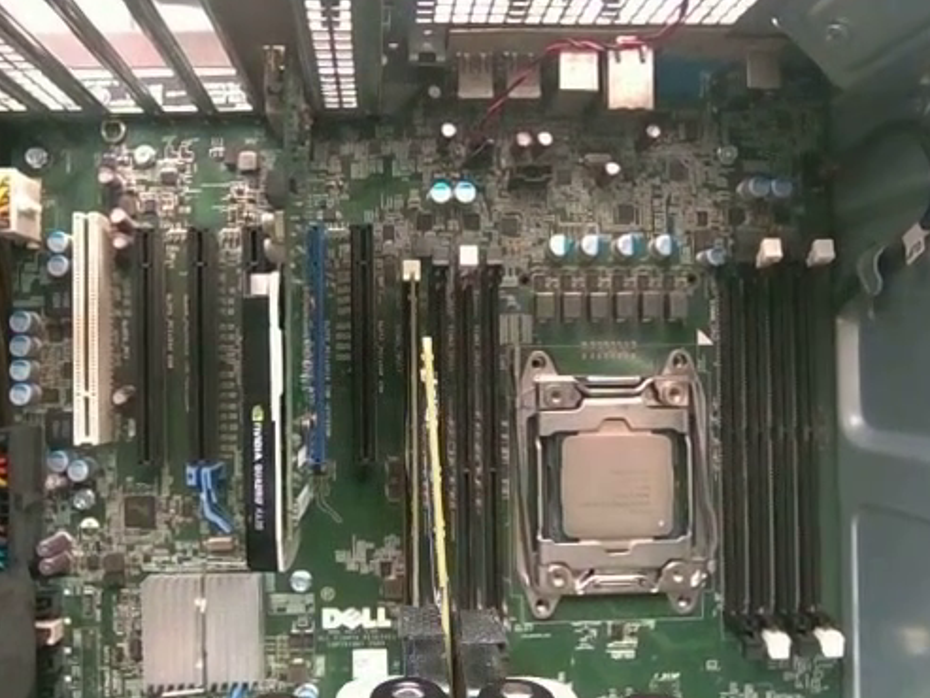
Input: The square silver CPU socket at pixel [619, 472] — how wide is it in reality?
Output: roughly 4.4 cm
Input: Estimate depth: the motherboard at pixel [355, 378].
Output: roughly 28.6 cm
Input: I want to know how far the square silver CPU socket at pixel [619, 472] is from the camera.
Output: roughly 28.5 cm
